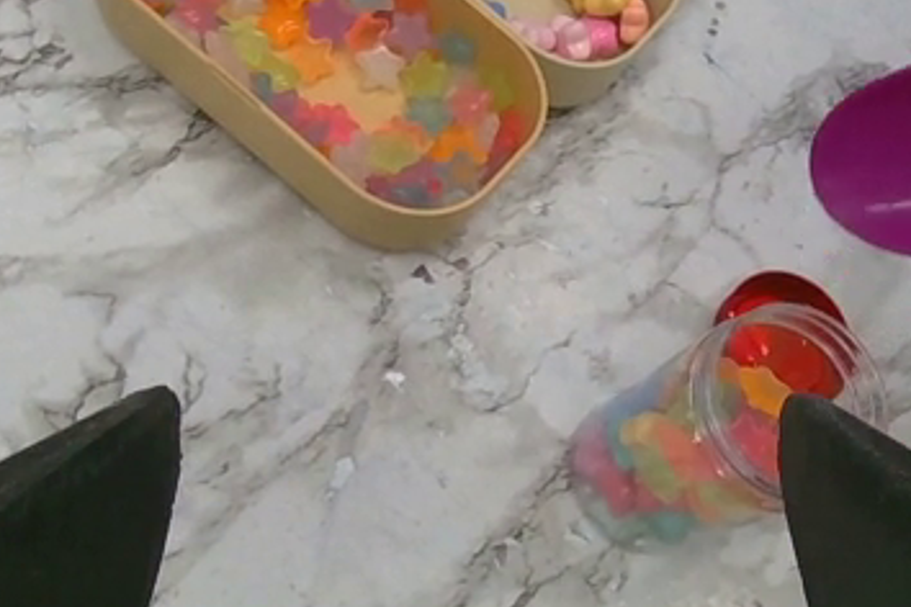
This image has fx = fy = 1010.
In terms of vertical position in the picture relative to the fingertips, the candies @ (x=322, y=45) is further up.
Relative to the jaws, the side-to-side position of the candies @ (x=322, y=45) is 7.7 cm left.
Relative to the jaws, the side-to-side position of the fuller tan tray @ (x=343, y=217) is 6.2 cm left.
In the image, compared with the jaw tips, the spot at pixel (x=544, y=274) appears higher.
